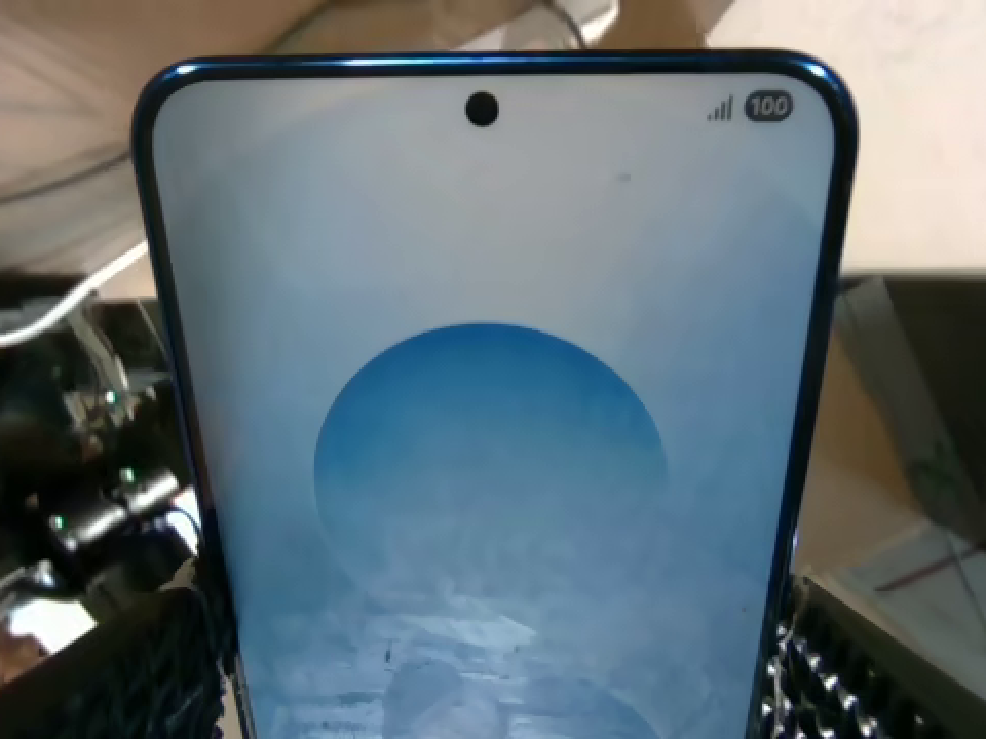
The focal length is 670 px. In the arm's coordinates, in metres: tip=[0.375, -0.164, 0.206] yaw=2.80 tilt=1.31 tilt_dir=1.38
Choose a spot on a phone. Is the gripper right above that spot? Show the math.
Phone: pixel (496, 247)
Where the gripper would land: (497, 605)
Error right in the picture ~ 0.024 m
Error up in the picture ~ 0.014 m
Picture right, in the arm's axes = (cos(yaw), sin(yaw)) = (cos(2.80), sin(2.80)) = (-0.942, 0.335)
Picture up, in the arm's axes = (-sin(yaw), cos(yaw)) = (-0.335, -0.942)
Move = error right * picture right + error up * picture up = 0.024 * (-0.942, 0.335) + 0.014 * (-0.335, -0.942) = (-0.027, -0.005) m
New position = tip + move = (0.375, -0.164) + (-0.027, -0.005) = (0.348, -0.169) m
Length of the move = sqrt((-0.027)**2 + (-0.005)**2) = 0.027 m
Lined up (within 0.02 m)? 0.027 >= 0.02, so no
